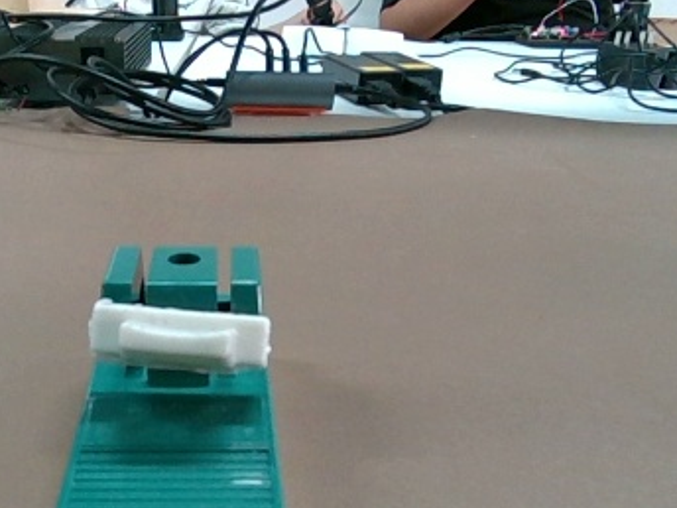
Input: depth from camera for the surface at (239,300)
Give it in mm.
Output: approximately 190 millimetres
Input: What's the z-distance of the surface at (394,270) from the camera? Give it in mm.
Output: approximately 329 millimetres
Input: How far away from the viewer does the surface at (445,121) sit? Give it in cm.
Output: approximately 63.2 centimetres
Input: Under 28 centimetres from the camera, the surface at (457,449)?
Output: yes
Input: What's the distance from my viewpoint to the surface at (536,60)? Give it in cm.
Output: approximately 104.9 centimetres
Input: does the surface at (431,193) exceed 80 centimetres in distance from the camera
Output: no
